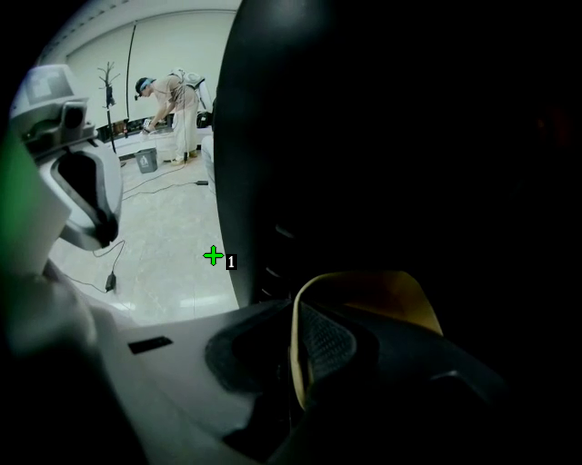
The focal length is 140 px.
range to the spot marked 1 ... 75.0 cm.
